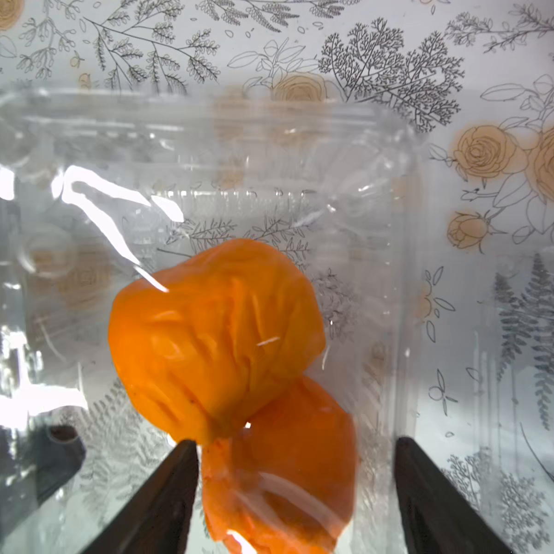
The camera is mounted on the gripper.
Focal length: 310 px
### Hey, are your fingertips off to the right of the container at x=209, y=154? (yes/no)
yes

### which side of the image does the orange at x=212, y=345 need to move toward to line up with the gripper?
right

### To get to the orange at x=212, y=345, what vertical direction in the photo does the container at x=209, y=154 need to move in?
down

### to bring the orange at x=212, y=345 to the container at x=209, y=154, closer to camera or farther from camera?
farther

